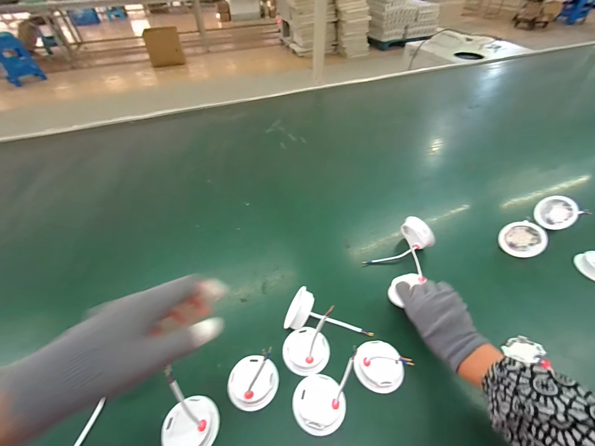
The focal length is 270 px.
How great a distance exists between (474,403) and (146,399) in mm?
483

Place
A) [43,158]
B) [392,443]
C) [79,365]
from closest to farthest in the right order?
[79,365]
[392,443]
[43,158]

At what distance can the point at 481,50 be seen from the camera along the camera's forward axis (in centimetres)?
188.9

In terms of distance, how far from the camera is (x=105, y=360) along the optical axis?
194 millimetres

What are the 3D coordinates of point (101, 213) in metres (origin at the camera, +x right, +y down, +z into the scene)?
(-0.550, -0.026, 0.765)

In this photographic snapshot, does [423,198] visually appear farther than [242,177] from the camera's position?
No

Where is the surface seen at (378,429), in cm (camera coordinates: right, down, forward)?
(11.0, 28.3, 37.3)

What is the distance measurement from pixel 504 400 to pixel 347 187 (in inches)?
22.99

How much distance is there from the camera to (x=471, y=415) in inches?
14.89

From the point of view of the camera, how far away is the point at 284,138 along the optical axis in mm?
949

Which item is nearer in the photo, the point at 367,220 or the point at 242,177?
the point at 367,220

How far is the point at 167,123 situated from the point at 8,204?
0.55 m

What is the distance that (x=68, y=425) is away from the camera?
0.37 meters

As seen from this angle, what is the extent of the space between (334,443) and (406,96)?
5.664 feet

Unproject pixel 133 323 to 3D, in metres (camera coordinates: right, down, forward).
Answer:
(-0.130, 0.079, 0.215)

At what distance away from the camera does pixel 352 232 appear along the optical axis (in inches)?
28.15

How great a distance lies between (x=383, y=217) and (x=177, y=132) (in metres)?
0.80

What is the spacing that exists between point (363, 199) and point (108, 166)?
0.82m

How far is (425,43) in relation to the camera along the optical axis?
2047mm

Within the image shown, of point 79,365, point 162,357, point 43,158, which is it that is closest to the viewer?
point 79,365

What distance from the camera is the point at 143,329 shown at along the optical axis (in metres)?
0.22

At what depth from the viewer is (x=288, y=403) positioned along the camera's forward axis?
0.39 meters

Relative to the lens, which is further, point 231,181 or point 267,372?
point 231,181
